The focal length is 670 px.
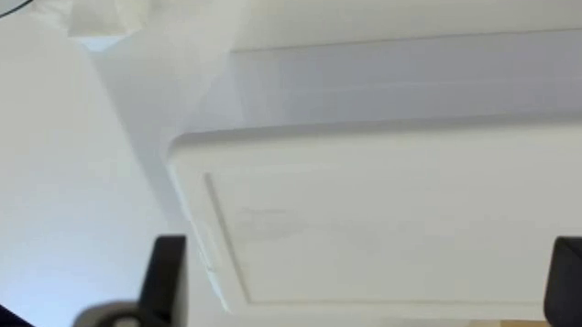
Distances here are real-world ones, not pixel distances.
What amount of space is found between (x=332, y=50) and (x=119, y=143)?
223 mm

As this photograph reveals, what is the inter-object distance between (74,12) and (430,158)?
282 millimetres

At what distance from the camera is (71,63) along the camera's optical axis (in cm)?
54.3

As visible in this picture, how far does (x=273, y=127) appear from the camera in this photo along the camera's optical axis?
0.413 meters

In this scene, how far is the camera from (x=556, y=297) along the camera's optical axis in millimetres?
162

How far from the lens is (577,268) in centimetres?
15.1

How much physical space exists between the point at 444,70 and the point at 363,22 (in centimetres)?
7.1

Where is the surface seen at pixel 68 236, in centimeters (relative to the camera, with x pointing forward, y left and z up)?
(73.3, 24.9, -8.2)

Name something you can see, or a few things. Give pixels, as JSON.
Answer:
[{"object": "clear plastic box", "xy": [427, 74]}]

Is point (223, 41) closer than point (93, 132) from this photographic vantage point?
Yes

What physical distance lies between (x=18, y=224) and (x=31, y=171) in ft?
0.337

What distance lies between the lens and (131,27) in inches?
17.70

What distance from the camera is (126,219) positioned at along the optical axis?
69.5cm

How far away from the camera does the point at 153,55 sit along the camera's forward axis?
530 millimetres

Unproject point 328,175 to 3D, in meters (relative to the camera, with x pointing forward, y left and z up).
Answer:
(0.425, -0.023, -0.008)

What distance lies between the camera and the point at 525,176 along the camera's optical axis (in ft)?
1.354

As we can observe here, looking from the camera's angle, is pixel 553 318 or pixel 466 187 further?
pixel 466 187

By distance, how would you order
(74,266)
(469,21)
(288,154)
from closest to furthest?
(288,154)
(469,21)
(74,266)
